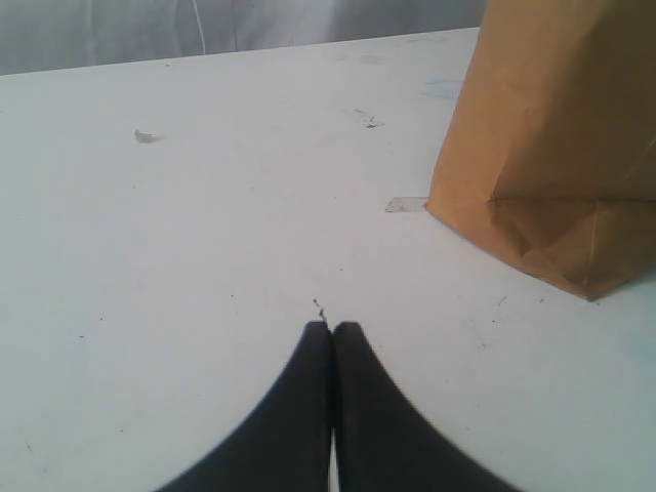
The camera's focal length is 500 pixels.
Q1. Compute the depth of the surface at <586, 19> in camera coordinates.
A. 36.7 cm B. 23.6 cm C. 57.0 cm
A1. B

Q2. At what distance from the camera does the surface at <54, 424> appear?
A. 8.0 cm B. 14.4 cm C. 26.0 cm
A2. C

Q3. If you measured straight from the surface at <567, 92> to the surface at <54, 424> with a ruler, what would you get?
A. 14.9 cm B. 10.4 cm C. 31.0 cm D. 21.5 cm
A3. C

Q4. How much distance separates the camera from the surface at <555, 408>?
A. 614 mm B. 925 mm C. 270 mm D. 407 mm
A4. C

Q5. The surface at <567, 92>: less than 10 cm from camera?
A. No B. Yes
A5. A

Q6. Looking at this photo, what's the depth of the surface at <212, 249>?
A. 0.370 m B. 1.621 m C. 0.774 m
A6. A

